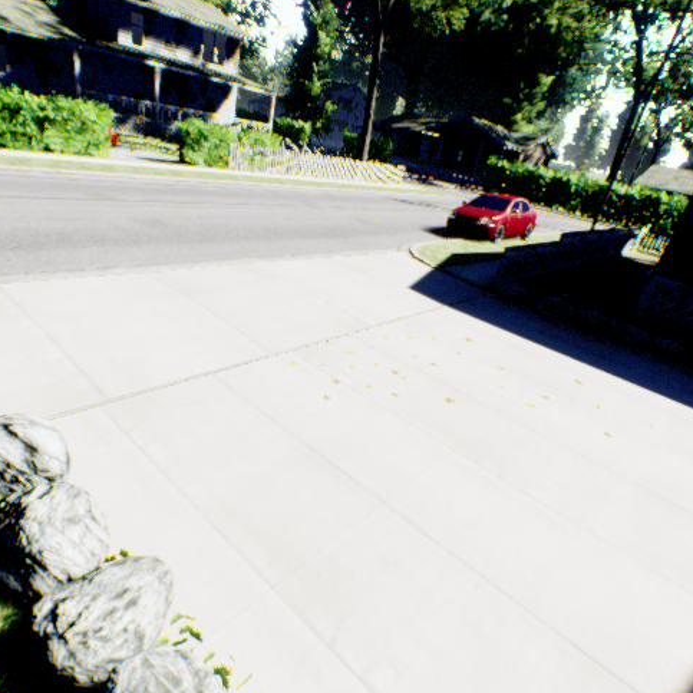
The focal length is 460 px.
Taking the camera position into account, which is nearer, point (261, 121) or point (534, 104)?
point (261, 121)

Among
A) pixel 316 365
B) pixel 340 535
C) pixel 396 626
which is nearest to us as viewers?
pixel 396 626

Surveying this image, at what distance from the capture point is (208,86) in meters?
38.0

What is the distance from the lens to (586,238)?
16.0 m

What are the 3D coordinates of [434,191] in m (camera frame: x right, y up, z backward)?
(6.31, 11.26, -34.30)

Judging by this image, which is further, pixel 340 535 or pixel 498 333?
pixel 498 333

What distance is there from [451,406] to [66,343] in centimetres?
453

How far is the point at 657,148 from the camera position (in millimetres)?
63652

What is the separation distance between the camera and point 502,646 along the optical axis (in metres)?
2.91

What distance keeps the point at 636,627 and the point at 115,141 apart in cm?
2492

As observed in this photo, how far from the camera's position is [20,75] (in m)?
28.6

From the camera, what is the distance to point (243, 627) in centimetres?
266

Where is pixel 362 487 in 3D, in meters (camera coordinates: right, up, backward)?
(0.13, -1.24, -4.00)

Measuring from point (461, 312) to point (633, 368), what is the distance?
122 inches

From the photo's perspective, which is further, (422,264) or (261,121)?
(261,121)

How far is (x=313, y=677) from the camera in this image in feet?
8.17

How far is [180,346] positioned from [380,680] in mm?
4215

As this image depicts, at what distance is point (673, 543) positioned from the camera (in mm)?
4190

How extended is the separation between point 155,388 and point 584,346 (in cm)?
765

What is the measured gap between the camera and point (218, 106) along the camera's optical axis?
129ft

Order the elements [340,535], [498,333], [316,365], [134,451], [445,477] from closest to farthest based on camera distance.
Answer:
[340,535] < [134,451] < [445,477] < [316,365] < [498,333]

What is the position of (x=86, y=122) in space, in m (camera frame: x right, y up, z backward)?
(-9.76, 8.35, -17.12)

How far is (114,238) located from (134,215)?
2.32 meters
